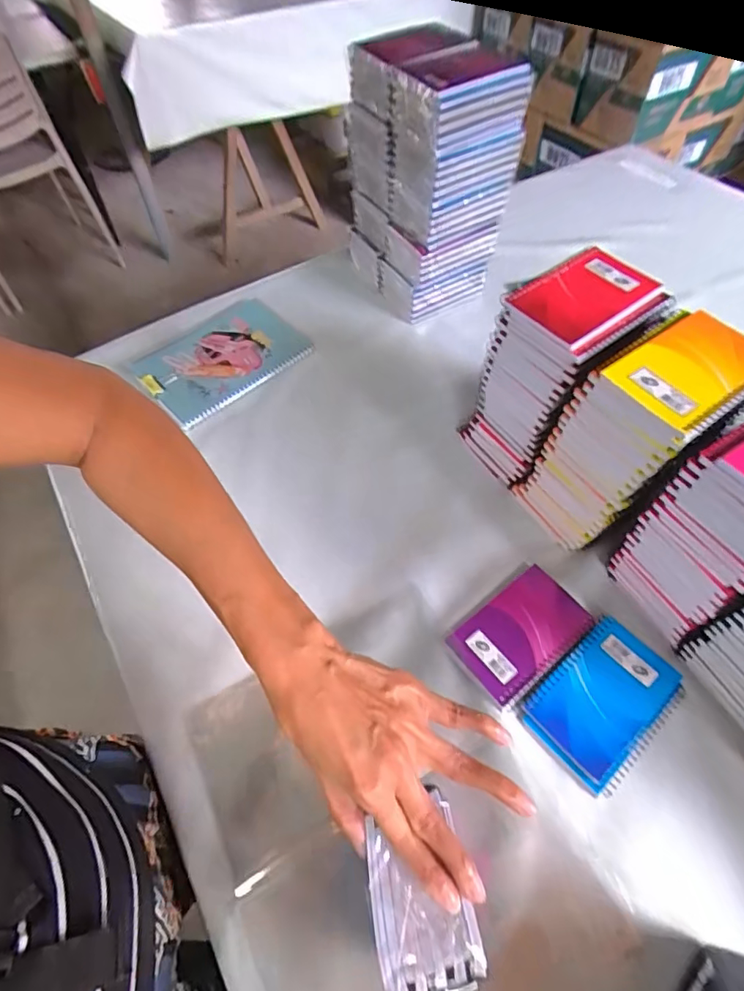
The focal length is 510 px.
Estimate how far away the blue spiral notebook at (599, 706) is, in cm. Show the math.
Endpoints: (647, 646), (556, 758)
Actual size ≈ 13.2 cm
Size in the image = √((647 − 556)² + (758 − 646)²) = 144 px
Depth = focal length × actual size / size in the image = 510 × 13.2 / 144 = 46.8 cm
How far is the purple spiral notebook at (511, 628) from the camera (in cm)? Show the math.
Endpoints: (472, 677), (564, 589)
Actual size ≈ 12.5 cm
Size in the image = √((564 − 472)² + (677 − 589)²) = 127 px
Depth = focal length × actual size / size in the image = 510 × 12.5 / 127 = 50.2 cm
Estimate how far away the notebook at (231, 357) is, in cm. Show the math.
Endpoints: (154, 400), (283, 318)
Actual size ≈ 21.5 cm
Size in the image = √((283 − 154)² + (400 − 318)²) = 153 px
Depth = focal length × actual size / size in the image = 510 × 21.5 / 153 = 71.7 cm
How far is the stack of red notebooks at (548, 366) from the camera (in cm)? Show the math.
Endpoints: (624, 262), (465, 444)
Actual size ≈ 26.4 cm
Size in the image = √((624 − 465)² + (444 − 262)²) = 242 px
Depth = focal length × actual size / size in the image = 510 × 26.4 / 242 = 55.6 cm
